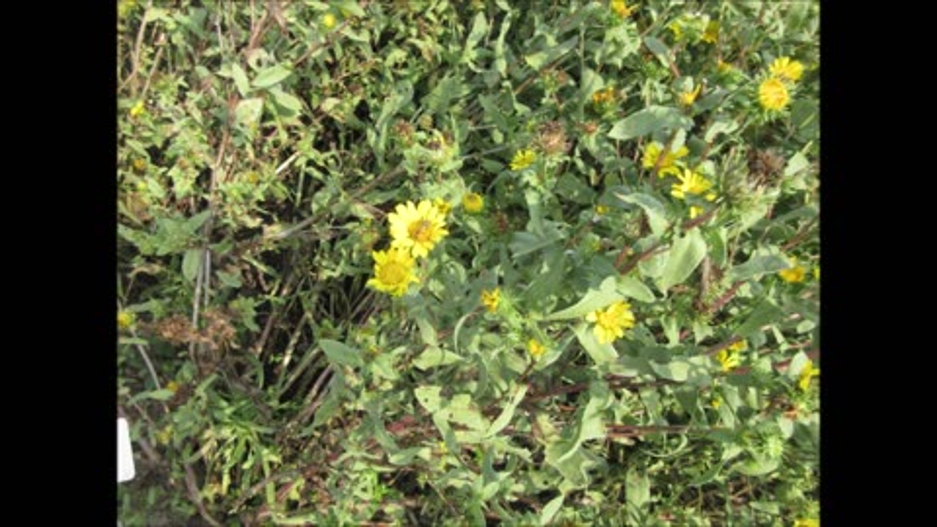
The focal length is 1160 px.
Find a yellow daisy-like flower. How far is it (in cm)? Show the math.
Position in the image: (416, 227)
Opposite edges: (391, 225), (448, 231)
Span in pixels = √((448 - 391)² + (231 - 225)²) = 57 px
True span ≈ 4.4 cm
Distance = focal length × true span / span in pixels = 1160 × 4.4 / 57 = 89.5 cm
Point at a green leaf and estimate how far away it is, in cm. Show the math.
Position in the image: (651, 121)
Opposite edges: (610, 131), (692, 120)
Span in pixels = √((692 - 610)² + (131 - 120)²) = 83 px
True span ≈ 6.0 cm
Distance = focal length × true span / span in pixels = 1160 × 6.0 / 83 = 83.9 cm
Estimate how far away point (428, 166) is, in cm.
95.3
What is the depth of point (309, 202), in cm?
105.3
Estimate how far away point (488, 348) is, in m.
0.842
